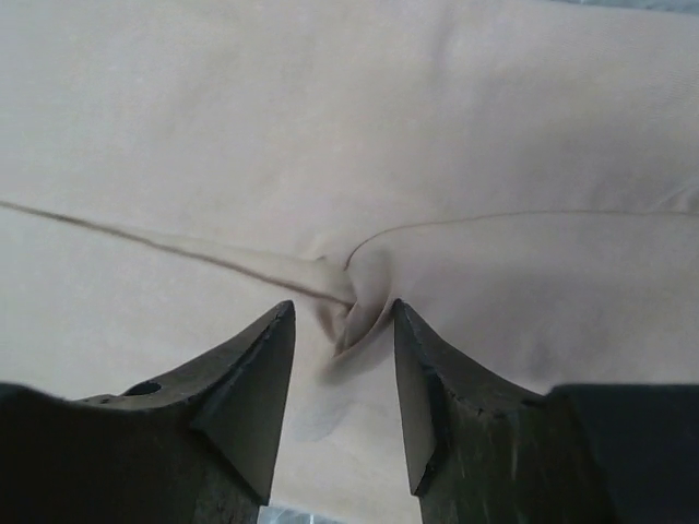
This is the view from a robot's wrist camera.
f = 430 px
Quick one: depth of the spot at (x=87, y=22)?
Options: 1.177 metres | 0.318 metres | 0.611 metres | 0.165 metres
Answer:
0.165 metres
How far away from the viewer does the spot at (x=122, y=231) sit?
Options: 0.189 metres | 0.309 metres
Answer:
0.189 metres
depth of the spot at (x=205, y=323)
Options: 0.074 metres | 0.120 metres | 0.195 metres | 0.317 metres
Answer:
0.195 metres
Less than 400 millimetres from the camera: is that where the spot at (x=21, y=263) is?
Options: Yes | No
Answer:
Yes
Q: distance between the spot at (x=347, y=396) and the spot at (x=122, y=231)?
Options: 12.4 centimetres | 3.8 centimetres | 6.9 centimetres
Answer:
12.4 centimetres
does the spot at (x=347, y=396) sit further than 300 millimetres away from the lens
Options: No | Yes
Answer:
No
